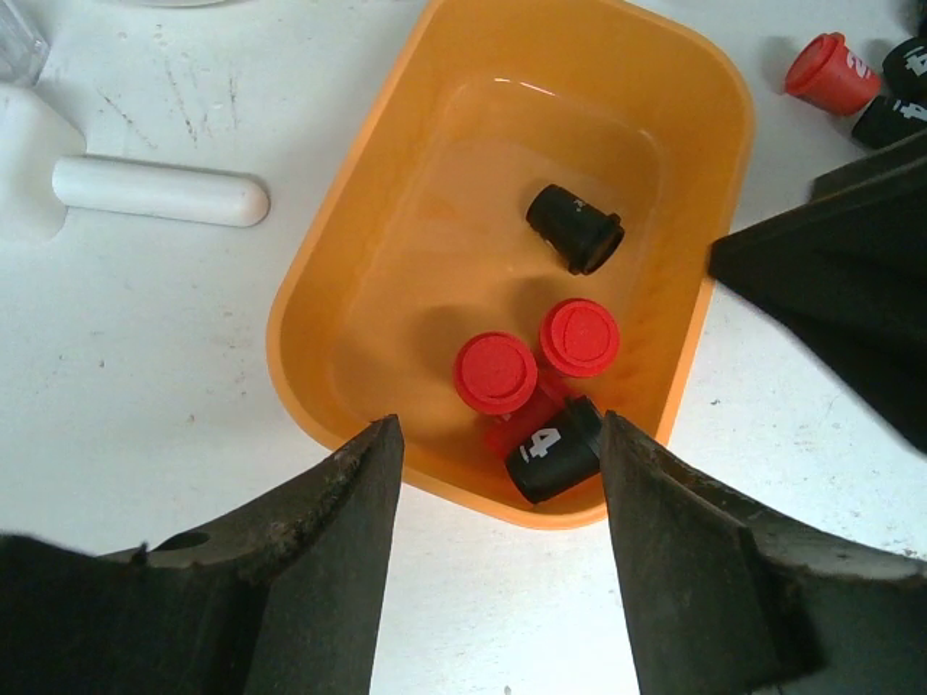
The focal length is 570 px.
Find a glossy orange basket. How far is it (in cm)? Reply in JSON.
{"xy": [510, 97], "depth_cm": 32.1}
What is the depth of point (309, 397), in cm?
23.0
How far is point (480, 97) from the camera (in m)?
0.319
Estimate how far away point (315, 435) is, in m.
0.210
